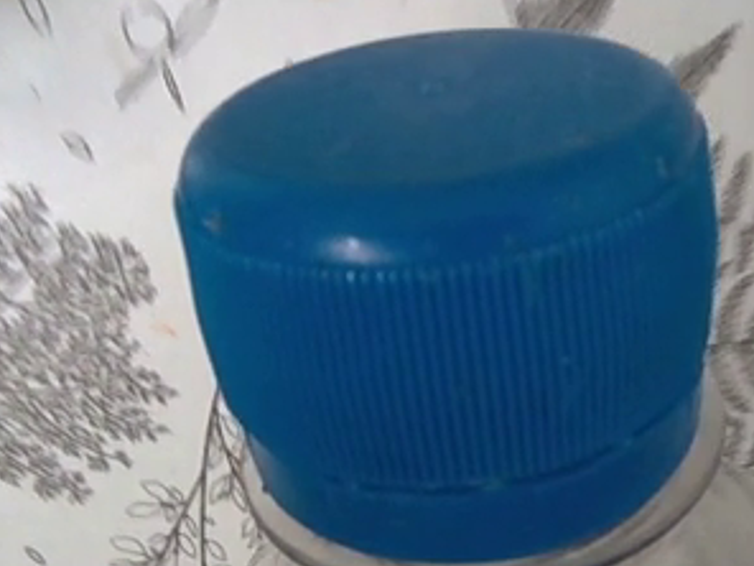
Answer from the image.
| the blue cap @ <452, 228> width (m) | 0.03 |
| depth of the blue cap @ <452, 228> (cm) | 5 |
